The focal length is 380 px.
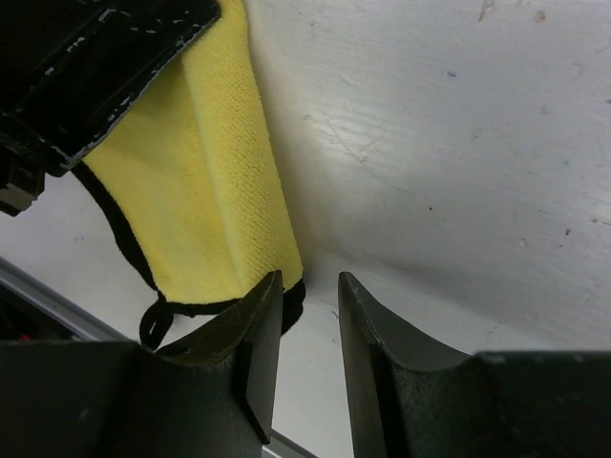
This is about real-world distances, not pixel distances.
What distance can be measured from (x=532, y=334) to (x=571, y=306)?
1.9cm

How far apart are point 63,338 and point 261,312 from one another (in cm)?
36.4

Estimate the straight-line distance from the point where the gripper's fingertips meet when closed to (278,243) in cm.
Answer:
1.9

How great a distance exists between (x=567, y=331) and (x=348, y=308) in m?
0.091

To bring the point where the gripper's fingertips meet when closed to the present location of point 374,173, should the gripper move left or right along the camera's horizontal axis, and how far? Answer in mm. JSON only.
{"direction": "right", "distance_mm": 26}

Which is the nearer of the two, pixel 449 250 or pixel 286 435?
pixel 449 250

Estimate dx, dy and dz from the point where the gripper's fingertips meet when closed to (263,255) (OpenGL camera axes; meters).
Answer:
(-0.019, 0.010, -0.001)

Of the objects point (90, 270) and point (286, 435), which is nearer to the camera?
point (286, 435)

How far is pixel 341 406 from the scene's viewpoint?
222 millimetres

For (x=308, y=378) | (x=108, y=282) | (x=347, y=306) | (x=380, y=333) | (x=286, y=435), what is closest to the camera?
(x=380, y=333)

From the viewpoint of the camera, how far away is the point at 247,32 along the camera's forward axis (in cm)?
15.1

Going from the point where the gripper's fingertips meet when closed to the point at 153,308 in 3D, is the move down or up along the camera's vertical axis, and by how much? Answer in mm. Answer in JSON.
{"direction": "down", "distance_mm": 35}

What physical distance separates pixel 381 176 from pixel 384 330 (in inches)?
3.04

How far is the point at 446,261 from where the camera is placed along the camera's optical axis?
0.499ft

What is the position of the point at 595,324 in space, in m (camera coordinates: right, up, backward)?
(0.103, -0.033, -0.135)

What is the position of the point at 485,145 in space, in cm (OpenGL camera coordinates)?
(5.9, 3.1, -12.8)

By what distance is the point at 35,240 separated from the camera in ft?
1.059

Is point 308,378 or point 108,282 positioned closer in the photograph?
point 308,378

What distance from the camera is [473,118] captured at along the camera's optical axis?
0.413ft

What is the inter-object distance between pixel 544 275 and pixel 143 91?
16.4cm

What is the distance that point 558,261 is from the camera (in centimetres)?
13.2

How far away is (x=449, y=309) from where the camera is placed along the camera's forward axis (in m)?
0.161

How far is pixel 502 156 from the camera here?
12.6cm

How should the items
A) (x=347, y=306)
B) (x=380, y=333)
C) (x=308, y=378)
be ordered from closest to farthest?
(x=380, y=333) → (x=347, y=306) → (x=308, y=378)

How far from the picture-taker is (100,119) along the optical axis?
5.33 inches

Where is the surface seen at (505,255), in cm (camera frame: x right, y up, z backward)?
(7.2, -0.8, -14.0)
